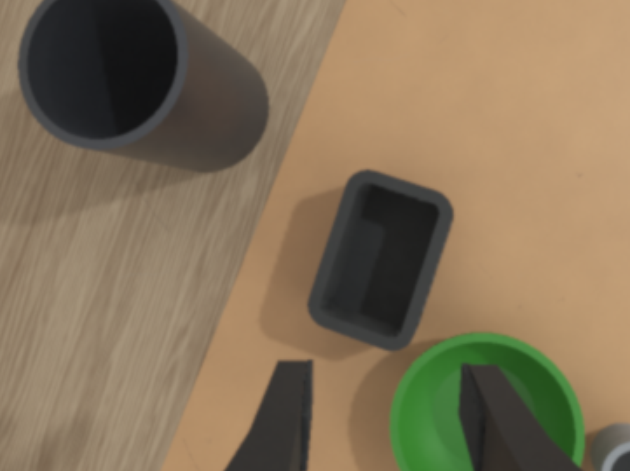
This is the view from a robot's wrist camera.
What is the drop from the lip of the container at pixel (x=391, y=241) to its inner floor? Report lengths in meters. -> 0.042
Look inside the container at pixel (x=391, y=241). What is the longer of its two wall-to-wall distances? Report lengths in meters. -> 0.071
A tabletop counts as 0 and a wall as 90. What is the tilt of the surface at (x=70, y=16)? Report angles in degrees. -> 90
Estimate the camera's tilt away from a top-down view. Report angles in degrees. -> 12
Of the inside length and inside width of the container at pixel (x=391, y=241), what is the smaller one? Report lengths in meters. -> 0.043
